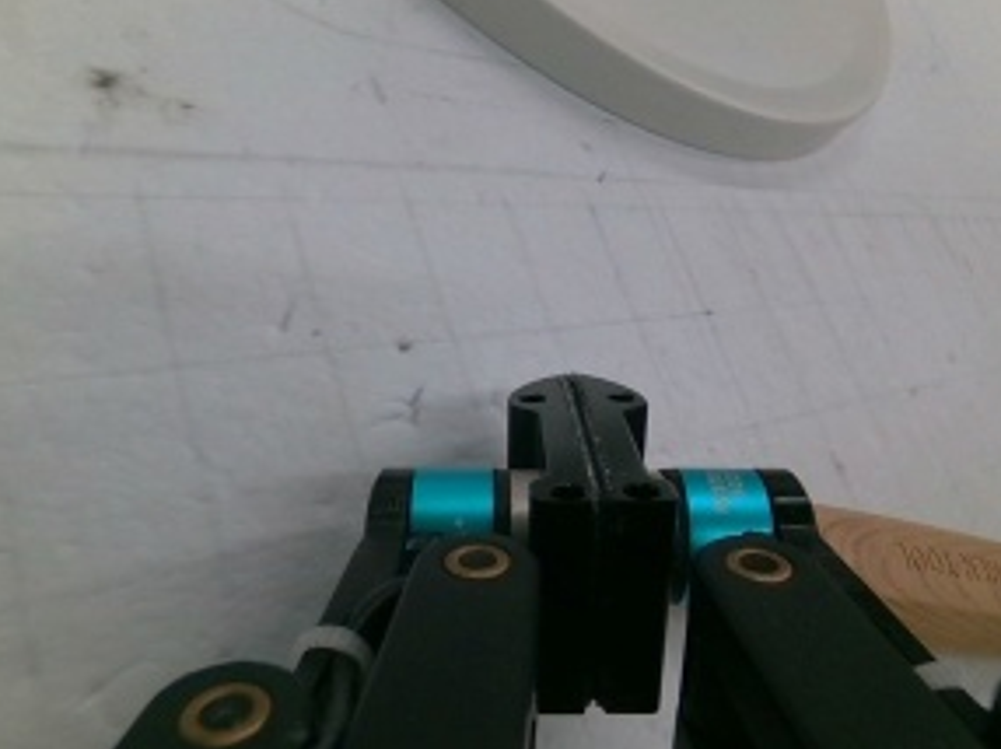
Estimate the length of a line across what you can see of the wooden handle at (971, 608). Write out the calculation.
Real size: about 1.8 cm
Edge pixels: (961, 654), (986, 544)
Size in pixels = sqrt((986 - 961)^2 + (654 - 544)^2) = 113 px
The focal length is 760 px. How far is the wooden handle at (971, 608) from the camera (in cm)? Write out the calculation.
Distance = focal length * real size / size in pixels = 760 * 1.8 / 113 = 12.1 cm
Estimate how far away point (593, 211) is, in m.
0.14
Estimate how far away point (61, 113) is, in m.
0.10
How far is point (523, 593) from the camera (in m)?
0.06
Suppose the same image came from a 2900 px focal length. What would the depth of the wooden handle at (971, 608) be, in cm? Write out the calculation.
Distance = focal length * real size / size in pixels = 2900 * 1.8 / 113 = 46.2 cm
